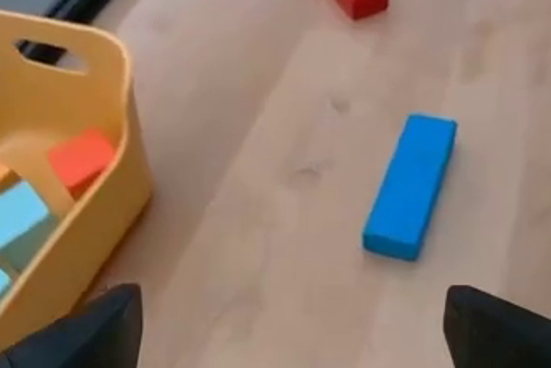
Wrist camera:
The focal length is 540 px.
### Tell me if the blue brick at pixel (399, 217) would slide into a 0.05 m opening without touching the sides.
Yep

